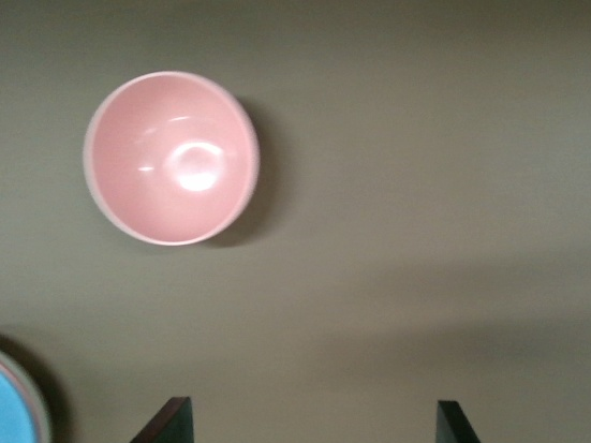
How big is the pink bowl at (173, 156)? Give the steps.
Physical size ≈ 13.8 cm
Edges: (171, 72), (171, 245)
Apparent size = 245 − 72 = 173 px
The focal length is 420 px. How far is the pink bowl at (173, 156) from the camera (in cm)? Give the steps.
Distance from the camera = focal length × physical size ÷ apparent size = 420 × 13.8 ÷ 173 = 33.5 cm
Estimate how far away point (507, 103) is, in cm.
37.2
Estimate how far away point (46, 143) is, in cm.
38.2
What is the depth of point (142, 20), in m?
0.372
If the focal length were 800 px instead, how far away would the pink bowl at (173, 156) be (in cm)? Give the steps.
Distance from the camera = focal length × physical size ÷ apparent size = 800 × 13.8 ÷ 173 = 63.8 cm
